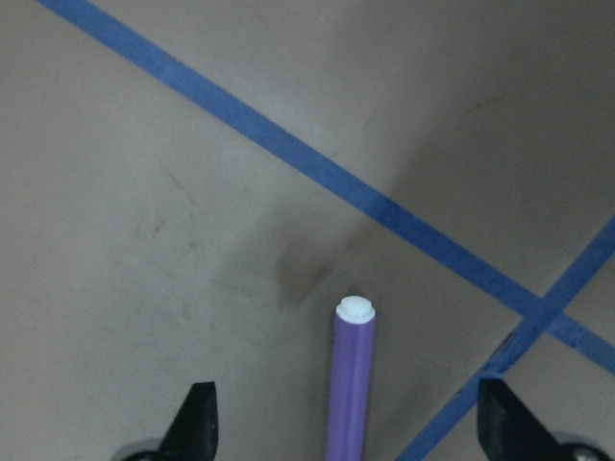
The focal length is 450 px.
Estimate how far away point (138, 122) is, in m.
0.17
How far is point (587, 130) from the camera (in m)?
0.16
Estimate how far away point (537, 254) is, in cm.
17.1
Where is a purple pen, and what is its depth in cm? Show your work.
Pixel: (356, 314)
Endpoints: (332, 377), (368, 380)
Size in pixels = √((368 - 332)² + (380 - 377)²) = 36 px
Real size ≈ 1.5 cm
Distance from the camera = focal length · real size / size in pixels = 450 · 1.5 / 36 = 18.8 cm
